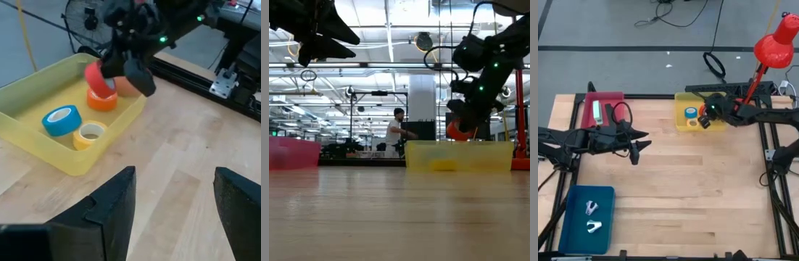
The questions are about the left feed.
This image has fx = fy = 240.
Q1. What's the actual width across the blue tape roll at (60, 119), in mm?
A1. About 58mm.

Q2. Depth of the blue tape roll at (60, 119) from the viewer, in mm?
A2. About 381mm.

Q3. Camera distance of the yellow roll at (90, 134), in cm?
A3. About 41.5cm.

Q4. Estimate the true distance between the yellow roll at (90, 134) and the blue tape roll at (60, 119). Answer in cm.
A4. About 5.8cm.

